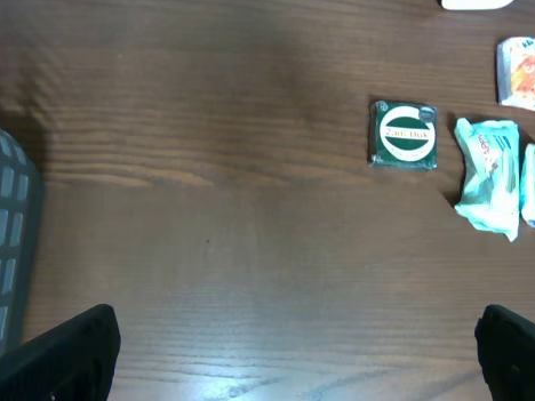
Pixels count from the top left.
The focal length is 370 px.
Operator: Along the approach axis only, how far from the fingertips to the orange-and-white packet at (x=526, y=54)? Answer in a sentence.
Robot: The forward distance from the fingertips along the gripper's pointing direction to the orange-and-white packet at (x=526, y=54) is 35.0 cm.
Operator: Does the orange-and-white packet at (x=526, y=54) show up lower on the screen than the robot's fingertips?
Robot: No.
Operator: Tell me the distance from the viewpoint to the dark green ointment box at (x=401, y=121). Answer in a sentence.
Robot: Measured from the camera, the dark green ointment box at (x=401, y=121) is 37.0 cm away.
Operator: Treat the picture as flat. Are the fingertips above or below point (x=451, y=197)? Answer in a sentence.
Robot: The fingertips appear below point (x=451, y=197) in the picture.
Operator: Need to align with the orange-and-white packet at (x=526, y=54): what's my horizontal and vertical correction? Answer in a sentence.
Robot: The end effector points straight at the orange-and-white packet at (x=526, y=54) after shifting 24.8 cm to the right and 3.6 cm up.
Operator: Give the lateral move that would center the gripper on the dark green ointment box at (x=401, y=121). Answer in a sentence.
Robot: In the left-right direction, the dark green ointment box at (x=401, y=121) is displaced from the claw by 10.7 cm to the right.
